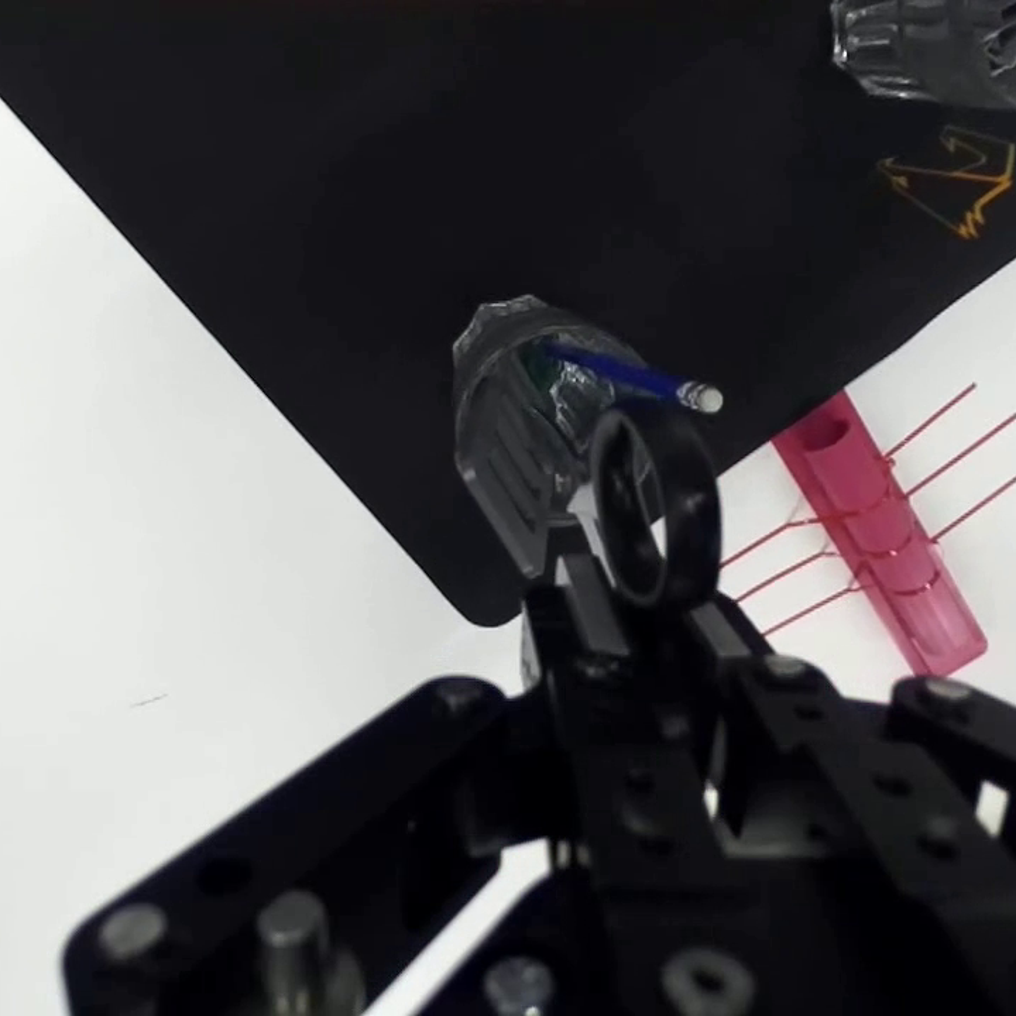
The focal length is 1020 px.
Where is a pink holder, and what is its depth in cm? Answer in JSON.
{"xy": [878, 524], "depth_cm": 52.8}
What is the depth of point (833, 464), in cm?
51.4
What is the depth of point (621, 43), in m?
0.449
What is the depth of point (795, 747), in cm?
11.1
